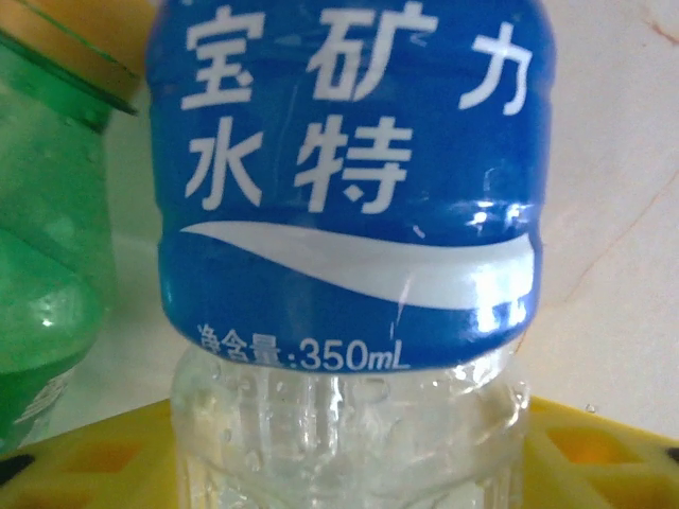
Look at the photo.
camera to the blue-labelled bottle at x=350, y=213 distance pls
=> 5.6 cm
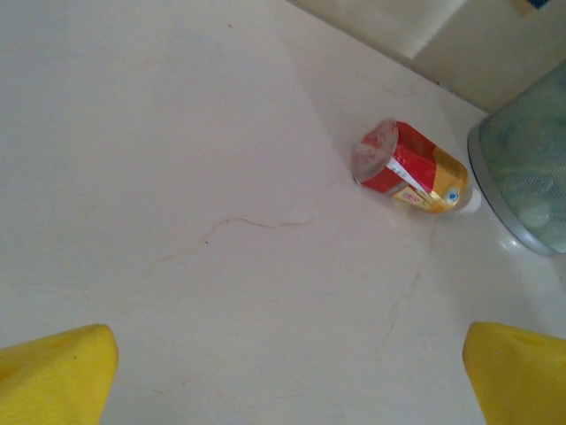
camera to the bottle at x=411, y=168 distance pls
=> 29.3 cm
